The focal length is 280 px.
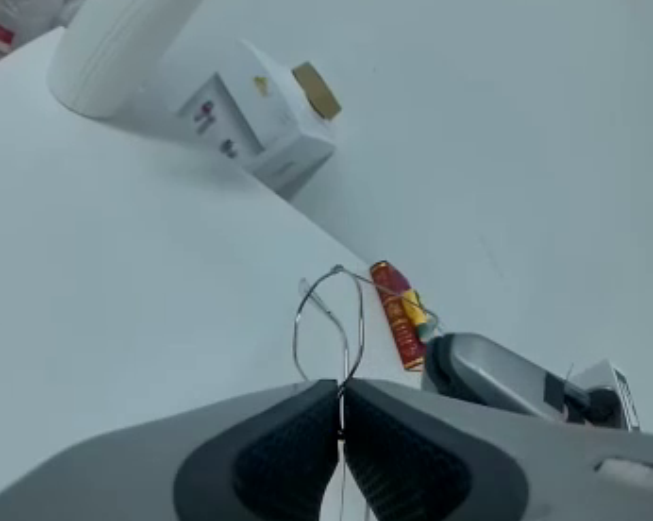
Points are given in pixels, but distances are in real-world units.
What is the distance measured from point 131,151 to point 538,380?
1.280ft

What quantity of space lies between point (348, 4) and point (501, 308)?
1.118 meters

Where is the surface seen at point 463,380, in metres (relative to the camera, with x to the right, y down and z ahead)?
(0.068, 0.061, 0.130)

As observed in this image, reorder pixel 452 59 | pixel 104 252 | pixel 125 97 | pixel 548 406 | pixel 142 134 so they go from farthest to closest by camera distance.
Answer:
pixel 452 59 → pixel 142 134 → pixel 125 97 → pixel 104 252 → pixel 548 406

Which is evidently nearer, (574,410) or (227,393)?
(574,410)

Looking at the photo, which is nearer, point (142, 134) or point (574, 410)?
point (574, 410)

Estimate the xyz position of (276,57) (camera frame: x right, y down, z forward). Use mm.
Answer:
(-179, -688, 829)

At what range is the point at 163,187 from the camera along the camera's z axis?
281 millimetres

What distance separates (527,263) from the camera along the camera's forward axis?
77.2cm

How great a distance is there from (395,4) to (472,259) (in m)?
0.852

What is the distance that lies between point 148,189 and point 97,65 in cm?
12.8

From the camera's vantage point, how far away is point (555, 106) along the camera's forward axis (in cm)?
62.9

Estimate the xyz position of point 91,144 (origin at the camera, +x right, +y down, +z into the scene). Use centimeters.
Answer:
(-22.6, -10.6, 21.6)

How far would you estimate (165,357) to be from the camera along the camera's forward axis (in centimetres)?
20.5

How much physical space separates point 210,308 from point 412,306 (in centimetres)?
52.8

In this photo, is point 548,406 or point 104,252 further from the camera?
point 104,252

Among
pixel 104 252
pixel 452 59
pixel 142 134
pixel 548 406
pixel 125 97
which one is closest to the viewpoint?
pixel 548 406

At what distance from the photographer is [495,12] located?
60.1 cm

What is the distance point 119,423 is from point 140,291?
0.334 feet

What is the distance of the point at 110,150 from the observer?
235mm

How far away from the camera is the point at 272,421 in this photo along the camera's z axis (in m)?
0.074

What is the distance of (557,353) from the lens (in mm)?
805

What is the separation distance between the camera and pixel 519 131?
0.684m
